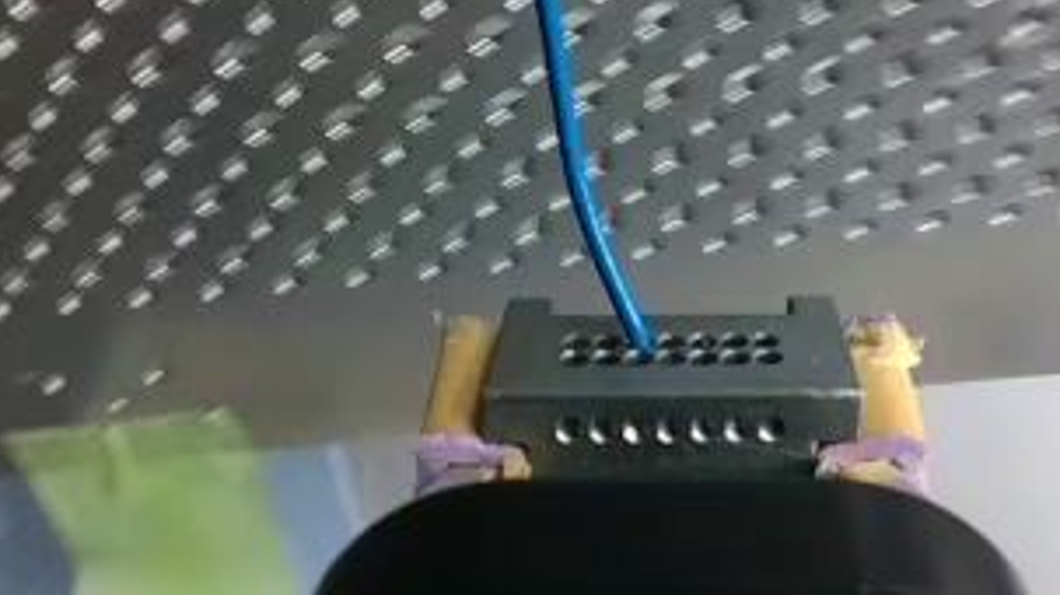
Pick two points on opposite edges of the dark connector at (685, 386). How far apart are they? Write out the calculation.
Physical size ≈ 3.6 cm
Endpoints: (484, 386), (855, 386)
Size in pixels = 855 - 484 = 371 px
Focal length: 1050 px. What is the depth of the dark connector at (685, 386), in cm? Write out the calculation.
Distance from the camera = focal length · physical size / size in pixels = 1050 · 3.6 / 371 = 10.2 cm
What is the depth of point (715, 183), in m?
0.282
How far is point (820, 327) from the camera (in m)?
0.111
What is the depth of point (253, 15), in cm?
24.5
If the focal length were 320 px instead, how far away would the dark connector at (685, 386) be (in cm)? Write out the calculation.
Distance from the camera = focal length · physical size / size in pixels = 320 · 3.6 / 371 = 3.1 cm
